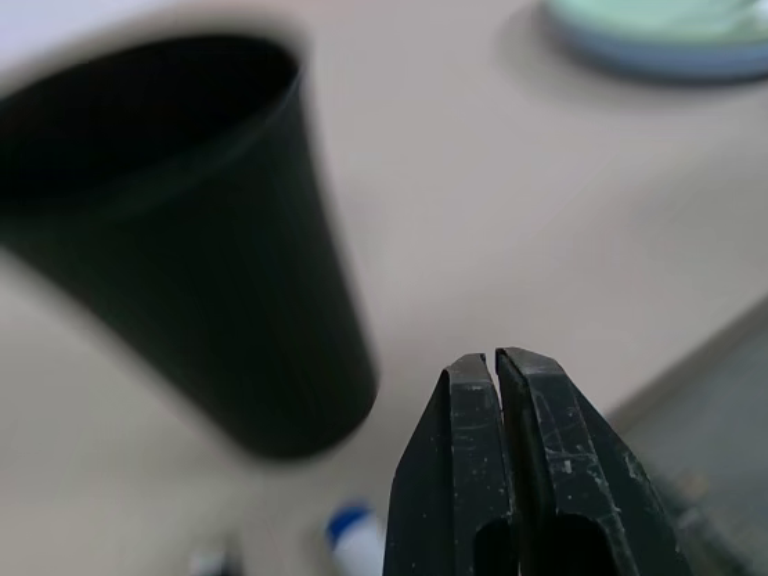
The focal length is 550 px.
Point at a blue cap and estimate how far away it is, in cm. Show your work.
Pixel: (349, 515)
Endpoints: (327, 537), (364, 504)
Size in pixels = √((364 - 327)² + (537 - 504)²) = 50 px
Actual size ≈ 1.4 cm
Depth = focal length · actual size / size in pixels = 550 · 1.4 / 50 = 15.4 cm
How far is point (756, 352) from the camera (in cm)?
18.2
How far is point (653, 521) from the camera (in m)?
0.061
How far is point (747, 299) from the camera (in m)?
0.204
